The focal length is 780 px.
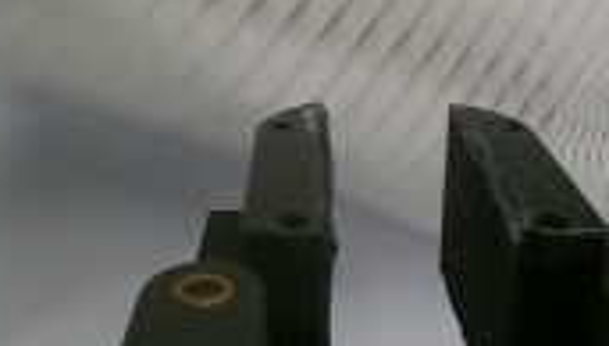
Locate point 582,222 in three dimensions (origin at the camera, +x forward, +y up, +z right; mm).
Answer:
(77, -5, 28)

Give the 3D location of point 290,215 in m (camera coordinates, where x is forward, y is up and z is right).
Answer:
(0.081, -0.004, -0.001)

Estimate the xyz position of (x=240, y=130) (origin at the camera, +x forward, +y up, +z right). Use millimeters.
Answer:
(157, 9, -13)

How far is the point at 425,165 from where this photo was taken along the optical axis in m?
0.17

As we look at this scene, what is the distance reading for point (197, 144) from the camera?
16.5cm

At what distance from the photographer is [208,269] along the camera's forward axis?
0.251ft

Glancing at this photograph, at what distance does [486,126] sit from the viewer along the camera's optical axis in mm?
99

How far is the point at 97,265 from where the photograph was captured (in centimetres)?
14.7

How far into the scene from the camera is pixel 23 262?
14.2 centimetres

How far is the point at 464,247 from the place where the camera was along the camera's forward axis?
0.316 feet

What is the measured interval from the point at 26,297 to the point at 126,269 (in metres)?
0.02

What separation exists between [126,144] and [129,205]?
0.045 feet

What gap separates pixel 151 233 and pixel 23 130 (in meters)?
0.03

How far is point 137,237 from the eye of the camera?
152 millimetres

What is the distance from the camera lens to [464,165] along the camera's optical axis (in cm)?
9.7

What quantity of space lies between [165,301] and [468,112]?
51mm
